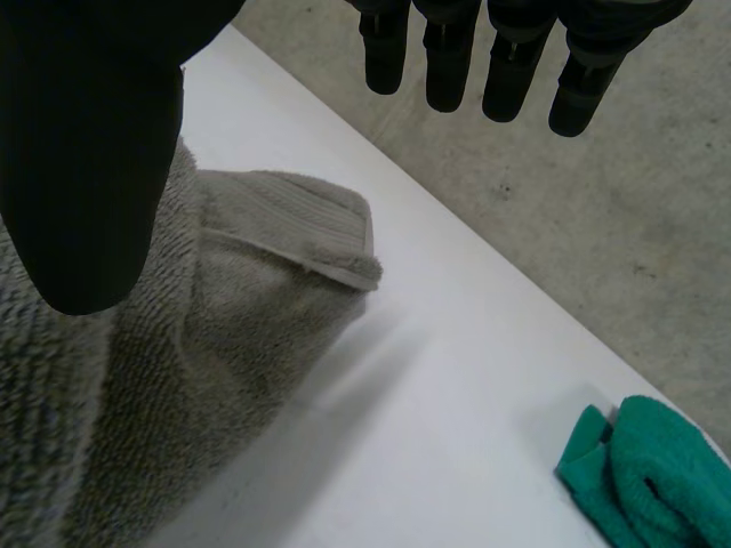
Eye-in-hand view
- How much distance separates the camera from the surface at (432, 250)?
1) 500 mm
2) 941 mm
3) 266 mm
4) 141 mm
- 1
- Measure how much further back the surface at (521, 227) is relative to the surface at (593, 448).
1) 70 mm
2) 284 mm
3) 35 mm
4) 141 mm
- 2
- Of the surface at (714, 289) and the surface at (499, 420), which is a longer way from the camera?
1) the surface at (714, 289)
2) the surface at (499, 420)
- 1
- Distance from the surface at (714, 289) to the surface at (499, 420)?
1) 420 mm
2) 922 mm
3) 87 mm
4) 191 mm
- 1
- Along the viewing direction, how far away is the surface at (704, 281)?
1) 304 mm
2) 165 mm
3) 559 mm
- 3
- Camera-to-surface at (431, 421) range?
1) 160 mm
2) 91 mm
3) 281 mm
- 3
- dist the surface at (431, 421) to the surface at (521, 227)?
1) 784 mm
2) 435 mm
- 2
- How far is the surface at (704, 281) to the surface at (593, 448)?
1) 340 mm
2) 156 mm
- 1
